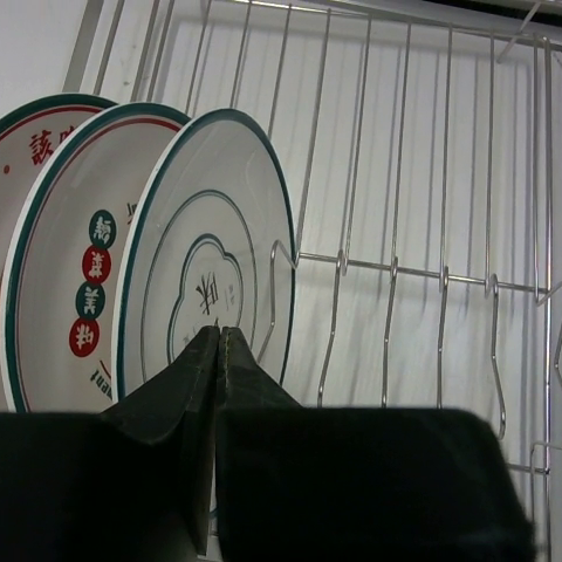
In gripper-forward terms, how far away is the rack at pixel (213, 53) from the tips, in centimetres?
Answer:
about 28 cm
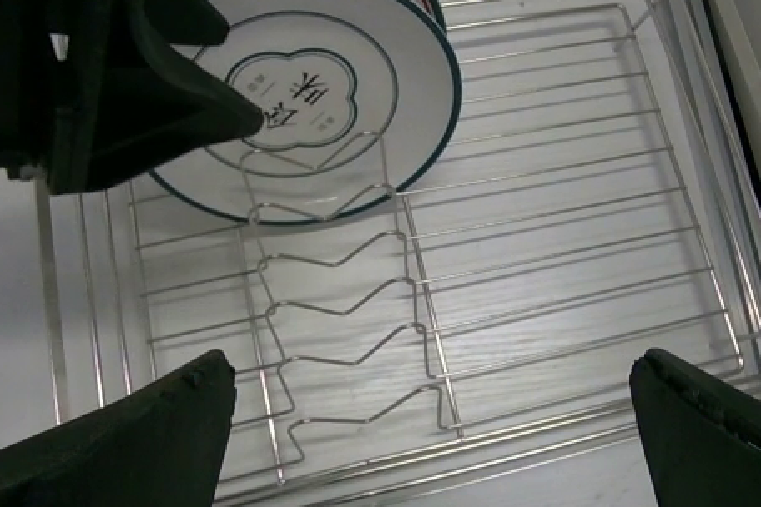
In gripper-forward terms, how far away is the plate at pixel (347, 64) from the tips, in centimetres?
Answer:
about 23 cm
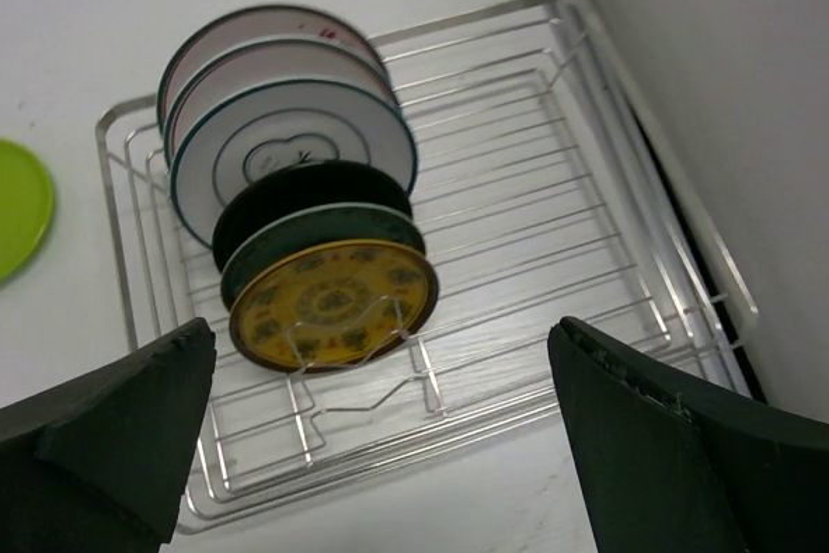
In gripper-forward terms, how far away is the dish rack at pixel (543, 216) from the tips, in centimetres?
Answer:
about 27 cm
